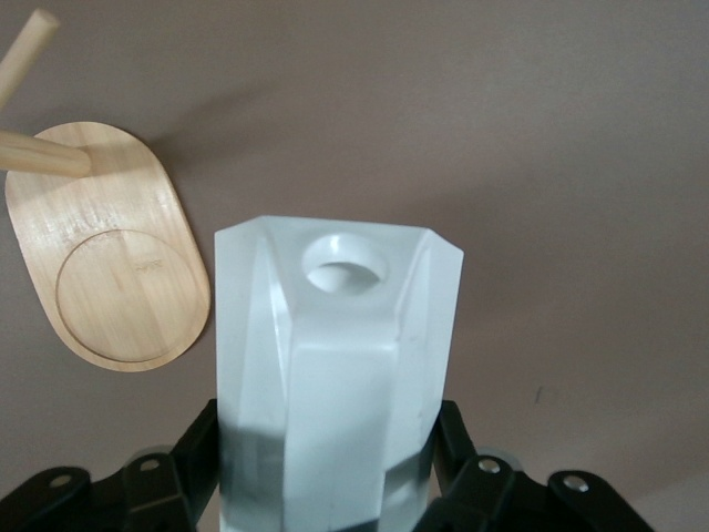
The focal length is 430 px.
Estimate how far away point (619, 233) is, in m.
0.454
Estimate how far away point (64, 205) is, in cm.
36.0
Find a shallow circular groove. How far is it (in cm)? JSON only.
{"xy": [131, 294], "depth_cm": 38.0}
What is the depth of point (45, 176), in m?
0.354
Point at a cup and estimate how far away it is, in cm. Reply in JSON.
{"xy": [337, 377], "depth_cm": 11.3}
